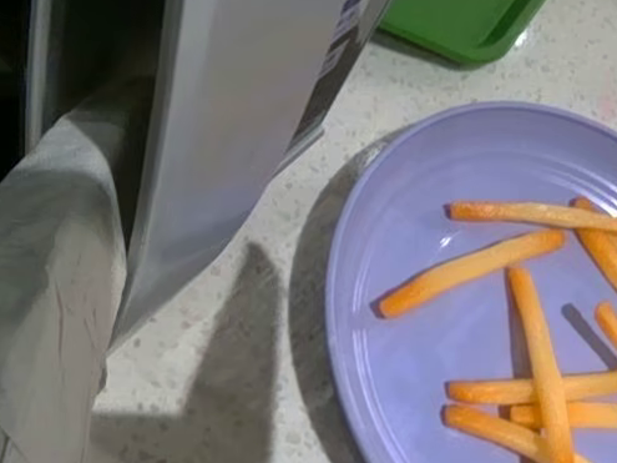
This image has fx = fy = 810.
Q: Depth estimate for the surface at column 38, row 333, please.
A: about 8.1 cm
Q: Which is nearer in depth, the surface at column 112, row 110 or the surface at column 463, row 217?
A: the surface at column 112, row 110
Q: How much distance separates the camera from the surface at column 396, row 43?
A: about 35.1 cm
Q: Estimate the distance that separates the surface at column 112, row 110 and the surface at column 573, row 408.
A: about 23.1 cm
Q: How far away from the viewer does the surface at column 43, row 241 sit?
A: about 8.9 cm
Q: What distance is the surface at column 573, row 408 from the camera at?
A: about 29.1 cm
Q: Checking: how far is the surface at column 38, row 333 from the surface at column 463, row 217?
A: about 24.6 cm
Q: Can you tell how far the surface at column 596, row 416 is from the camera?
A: about 29.2 cm
